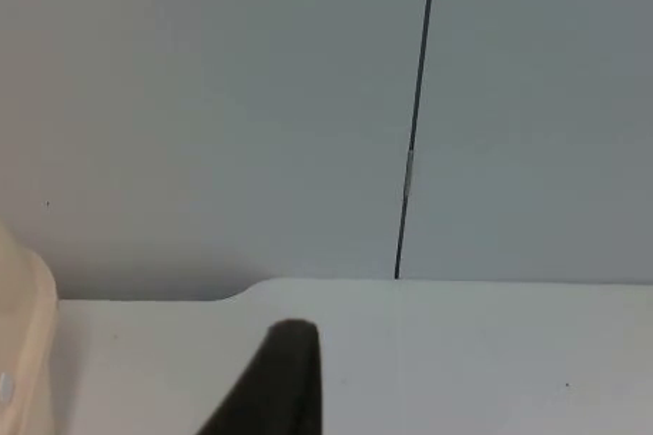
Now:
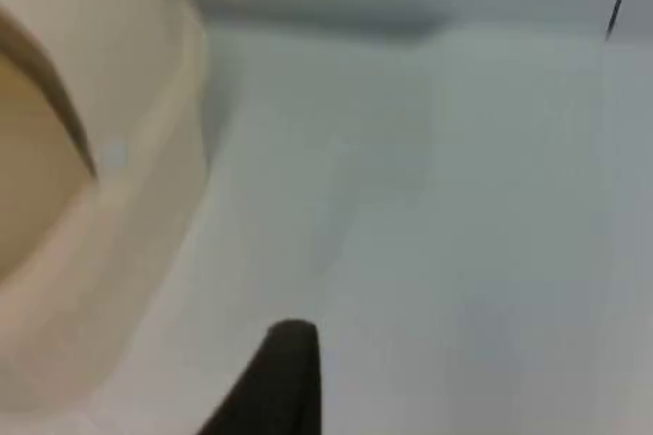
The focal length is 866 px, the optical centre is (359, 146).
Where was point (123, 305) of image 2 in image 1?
out of view
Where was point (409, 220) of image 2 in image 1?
out of view
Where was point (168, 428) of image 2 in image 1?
out of view
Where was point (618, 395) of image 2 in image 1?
out of view
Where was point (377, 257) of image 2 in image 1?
out of view
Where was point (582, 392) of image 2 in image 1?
out of view
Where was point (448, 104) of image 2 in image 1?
hidden
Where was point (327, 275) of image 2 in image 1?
out of view
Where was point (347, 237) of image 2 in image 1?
out of view
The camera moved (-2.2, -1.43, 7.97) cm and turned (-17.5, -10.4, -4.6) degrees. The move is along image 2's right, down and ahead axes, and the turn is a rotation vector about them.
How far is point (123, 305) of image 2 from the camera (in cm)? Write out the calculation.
Same point in image 1: out of view, so can't triangulate
Depth by eye ≈ 48.0 cm
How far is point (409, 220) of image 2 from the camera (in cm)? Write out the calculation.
Same point in image 1: out of view, so can't triangulate
Depth by eye ≈ 56.5 cm
